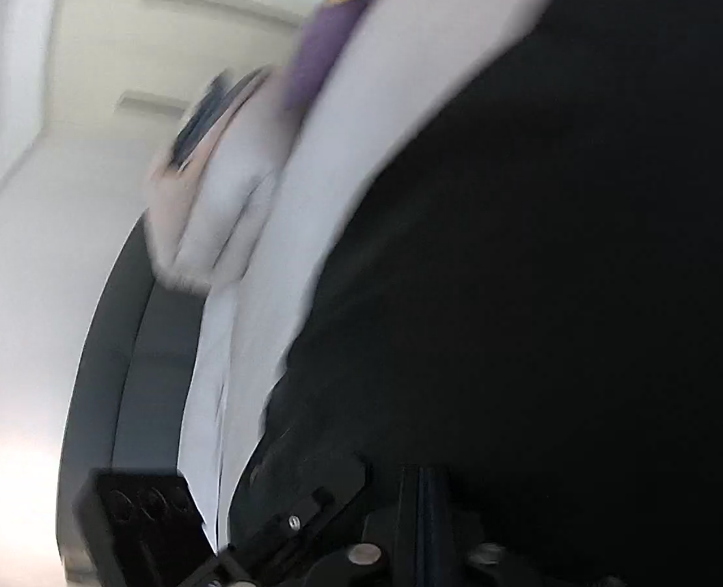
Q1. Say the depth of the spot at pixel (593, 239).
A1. 12 centimeters.

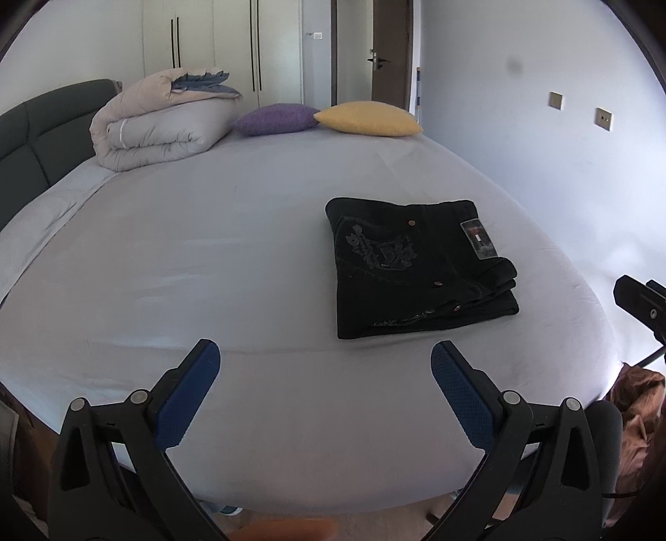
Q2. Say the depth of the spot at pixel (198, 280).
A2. 37 centimeters.

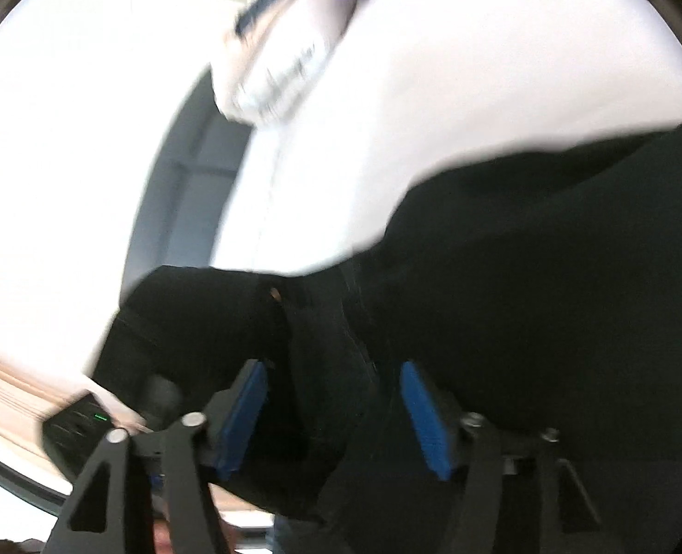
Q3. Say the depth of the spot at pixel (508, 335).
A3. 9 centimeters.

